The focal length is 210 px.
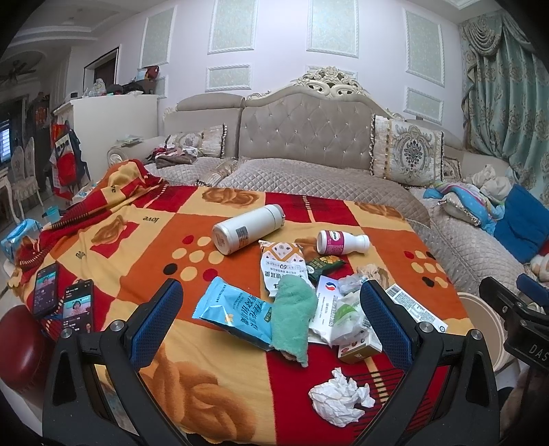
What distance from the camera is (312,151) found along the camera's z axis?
159.6cm

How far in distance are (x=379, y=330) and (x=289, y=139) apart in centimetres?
168.6

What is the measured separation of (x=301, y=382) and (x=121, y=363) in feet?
0.74

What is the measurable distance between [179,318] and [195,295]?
0.05 metres

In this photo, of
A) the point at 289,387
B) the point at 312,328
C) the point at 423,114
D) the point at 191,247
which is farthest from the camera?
the point at 423,114

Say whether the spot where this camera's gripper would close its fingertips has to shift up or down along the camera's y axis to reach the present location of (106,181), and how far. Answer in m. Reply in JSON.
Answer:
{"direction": "up", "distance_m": 0.181}

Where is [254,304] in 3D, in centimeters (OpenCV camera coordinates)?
(-2.2, 10.4, 26.1)

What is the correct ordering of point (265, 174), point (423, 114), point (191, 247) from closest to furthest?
point (191, 247) → point (265, 174) → point (423, 114)

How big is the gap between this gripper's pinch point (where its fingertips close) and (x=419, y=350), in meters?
0.10

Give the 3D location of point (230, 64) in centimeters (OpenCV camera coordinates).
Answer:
(-40.1, -155.1, 159.4)

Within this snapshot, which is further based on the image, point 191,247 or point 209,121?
point 209,121

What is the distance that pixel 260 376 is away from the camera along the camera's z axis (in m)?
0.20

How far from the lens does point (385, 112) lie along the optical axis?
1.46 meters

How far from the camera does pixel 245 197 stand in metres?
0.68

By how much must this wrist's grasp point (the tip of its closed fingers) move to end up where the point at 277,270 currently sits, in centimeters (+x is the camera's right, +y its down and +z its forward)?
(1.0, 4.2, 21.4)

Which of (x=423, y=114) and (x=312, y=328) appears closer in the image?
(x=312, y=328)

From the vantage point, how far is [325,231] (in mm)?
416

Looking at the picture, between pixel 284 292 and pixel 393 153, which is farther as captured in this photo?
pixel 393 153

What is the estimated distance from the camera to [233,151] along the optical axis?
1790 mm

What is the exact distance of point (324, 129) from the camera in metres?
1.52

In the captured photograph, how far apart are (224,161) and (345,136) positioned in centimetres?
99.2

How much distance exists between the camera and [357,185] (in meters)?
1.21

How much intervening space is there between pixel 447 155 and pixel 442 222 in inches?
39.03

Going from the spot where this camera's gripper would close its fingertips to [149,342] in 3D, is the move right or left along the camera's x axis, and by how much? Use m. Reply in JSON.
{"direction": "left", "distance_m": 0.052}

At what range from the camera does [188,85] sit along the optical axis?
5.701 feet

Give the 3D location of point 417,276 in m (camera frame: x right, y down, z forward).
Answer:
(0.308, 0.110, 0.362)

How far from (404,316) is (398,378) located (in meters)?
0.23
